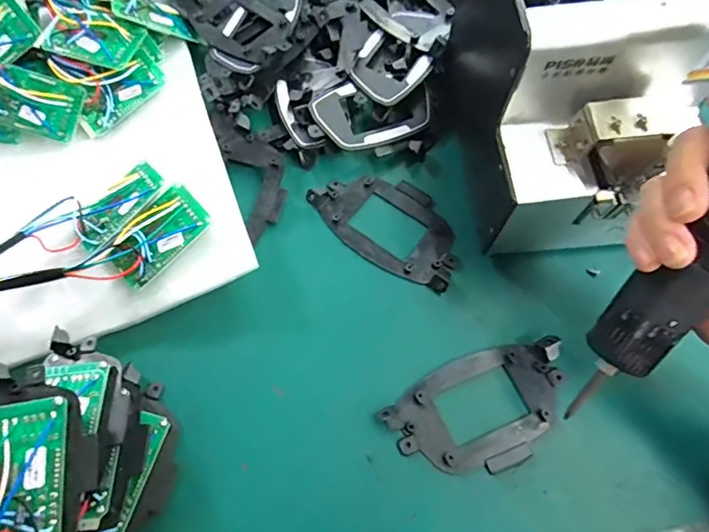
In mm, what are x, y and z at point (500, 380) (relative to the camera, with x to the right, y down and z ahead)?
(97, 76, 328)

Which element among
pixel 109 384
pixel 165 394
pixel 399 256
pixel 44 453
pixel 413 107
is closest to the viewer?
pixel 44 453

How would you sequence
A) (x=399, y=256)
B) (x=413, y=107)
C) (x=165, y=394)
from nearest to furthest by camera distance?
(x=165, y=394), (x=399, y=256), (x=413, y=107)

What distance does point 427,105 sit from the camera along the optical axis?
1.330 feet

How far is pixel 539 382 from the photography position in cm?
32.6

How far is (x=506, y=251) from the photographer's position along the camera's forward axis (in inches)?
14.28

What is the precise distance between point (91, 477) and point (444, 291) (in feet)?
0.804

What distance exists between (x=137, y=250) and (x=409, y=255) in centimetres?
19.7

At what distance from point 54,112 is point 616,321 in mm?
433

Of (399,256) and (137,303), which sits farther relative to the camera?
(399,256)

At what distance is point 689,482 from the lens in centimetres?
30.8

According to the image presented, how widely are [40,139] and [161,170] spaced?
0.429 feet

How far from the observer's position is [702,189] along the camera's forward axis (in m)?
0.221

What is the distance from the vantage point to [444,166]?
396 mm

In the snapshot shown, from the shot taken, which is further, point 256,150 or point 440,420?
point 256,150

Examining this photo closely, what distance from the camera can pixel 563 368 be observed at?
0.329 metres

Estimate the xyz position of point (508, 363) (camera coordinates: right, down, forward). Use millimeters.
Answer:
(103, 65, 330)

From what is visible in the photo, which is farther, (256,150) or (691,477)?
(256,150)

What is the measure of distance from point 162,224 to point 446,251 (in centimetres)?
20.9

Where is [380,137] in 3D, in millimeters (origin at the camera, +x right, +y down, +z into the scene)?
(20, -103, 390)

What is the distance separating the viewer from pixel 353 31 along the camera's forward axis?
15.99 inches

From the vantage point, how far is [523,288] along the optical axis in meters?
0.358

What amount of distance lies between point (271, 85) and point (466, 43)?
16.0 centimetres
